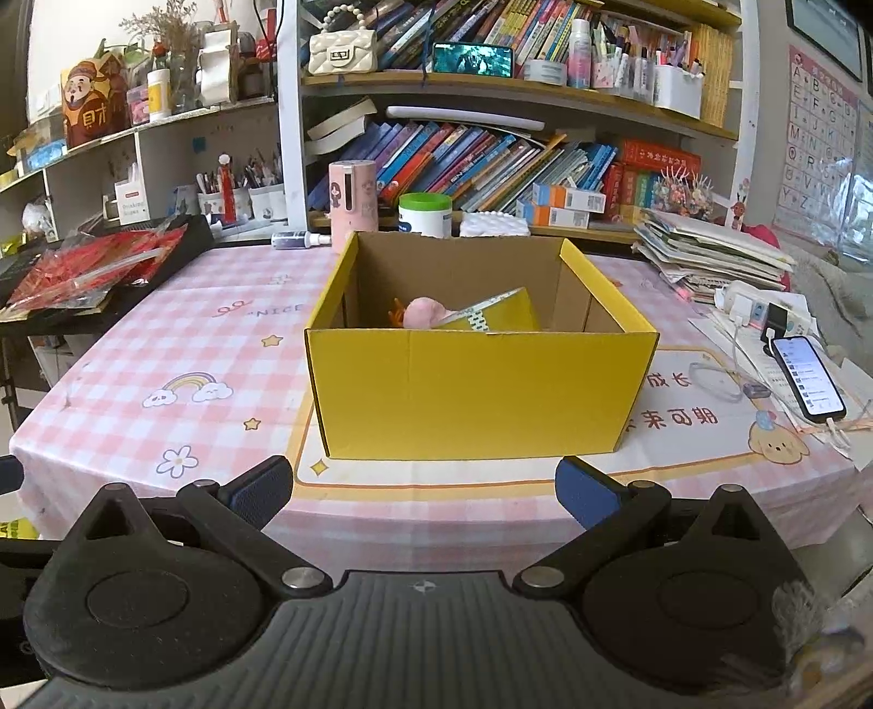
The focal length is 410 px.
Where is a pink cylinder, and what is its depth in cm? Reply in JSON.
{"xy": [353, 205], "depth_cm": 65.3}
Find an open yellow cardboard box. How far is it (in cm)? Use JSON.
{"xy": [480, 393], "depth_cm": 27.8}
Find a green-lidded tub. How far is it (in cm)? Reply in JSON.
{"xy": [426, 214], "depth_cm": 65.3}
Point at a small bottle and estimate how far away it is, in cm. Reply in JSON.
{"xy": [300, 239], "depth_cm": 73.1}
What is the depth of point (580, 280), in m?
0.390
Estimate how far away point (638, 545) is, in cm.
6.9
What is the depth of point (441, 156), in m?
0.758
